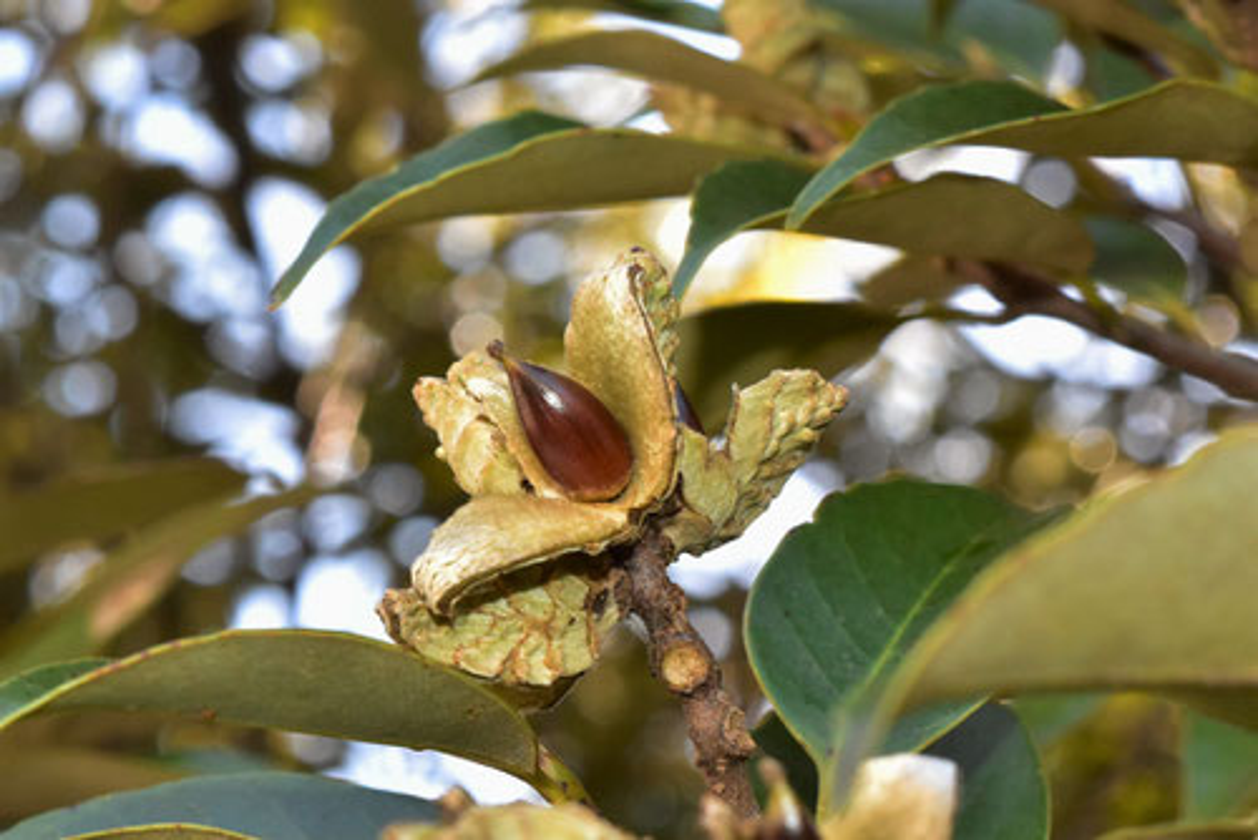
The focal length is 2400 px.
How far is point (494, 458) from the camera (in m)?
0.199
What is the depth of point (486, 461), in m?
0.198
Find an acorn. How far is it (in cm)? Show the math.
Pixel: (569, 431)
Edge pixels: (496, 343), (620, 491)
Size in the image = √((620 - 496)² + (491 - 343)²) = 193 px
True size ≈ 1.6 cm
Depth = focal length × true size / size in the image = 2400 × 1.6 / 193 = 19.9 cm
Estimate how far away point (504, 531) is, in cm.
18.9
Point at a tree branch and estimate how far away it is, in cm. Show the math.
Pixel: (690, 675)
Edge pixels: (637, 544), (748, 816)
Size in the image = √((748 - 637)² + (816 - 544)²) = 294 px
True size ≈ 2.3 cm
Depth = focal length × true size / size in the image = 2400 × 2.3 / 294 = 18.8 cm
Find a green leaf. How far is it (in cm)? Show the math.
Pixel: (514, 177)
Edge pixels: (278, 282), (761, 152)
Size in the image = √((761 - 278)² + (282 - 152)²) = 500 px
True size ≈ 4.9 cm
Depth = focal length × true size / size in the image = 2400 × 4.9 / 500 = 23.5 cm
